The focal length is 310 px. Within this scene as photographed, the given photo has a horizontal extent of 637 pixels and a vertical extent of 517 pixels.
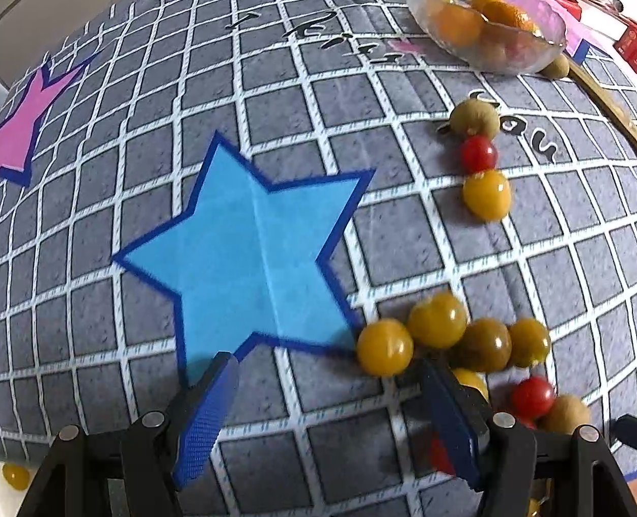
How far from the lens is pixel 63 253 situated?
142mm

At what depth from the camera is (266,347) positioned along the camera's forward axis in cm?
12.2

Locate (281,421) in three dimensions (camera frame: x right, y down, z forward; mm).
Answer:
(-15, 65, 113)

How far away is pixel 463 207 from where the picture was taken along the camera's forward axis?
13.5 cm

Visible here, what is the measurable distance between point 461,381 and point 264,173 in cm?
12.5

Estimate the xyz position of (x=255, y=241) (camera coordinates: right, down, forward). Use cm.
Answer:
(-2.7, -0.7, 13.6)

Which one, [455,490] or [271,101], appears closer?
[455,490]

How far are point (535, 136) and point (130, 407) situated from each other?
0.27m

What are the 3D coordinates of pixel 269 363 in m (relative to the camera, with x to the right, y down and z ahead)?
(-0.020, 0.042, 0.120)

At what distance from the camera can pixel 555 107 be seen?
15.6 centimetres

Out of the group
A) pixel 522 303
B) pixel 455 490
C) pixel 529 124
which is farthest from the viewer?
pixel 529 124

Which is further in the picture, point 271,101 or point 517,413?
point 271,101

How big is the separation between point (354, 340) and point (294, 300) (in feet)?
0.10

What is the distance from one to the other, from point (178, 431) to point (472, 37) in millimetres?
232

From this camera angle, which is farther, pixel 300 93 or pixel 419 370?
pixel 300 93

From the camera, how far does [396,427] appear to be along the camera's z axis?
0.360 ft

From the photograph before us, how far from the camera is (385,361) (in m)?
0.10

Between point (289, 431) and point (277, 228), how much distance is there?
8.6 centimetres

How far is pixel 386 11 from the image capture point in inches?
7.27

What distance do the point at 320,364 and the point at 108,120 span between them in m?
0.21

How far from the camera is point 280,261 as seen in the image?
0.435ft

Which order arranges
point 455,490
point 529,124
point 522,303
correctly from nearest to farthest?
point 455,490, point 522,303, point 529,124

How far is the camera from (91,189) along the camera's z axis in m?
0.15
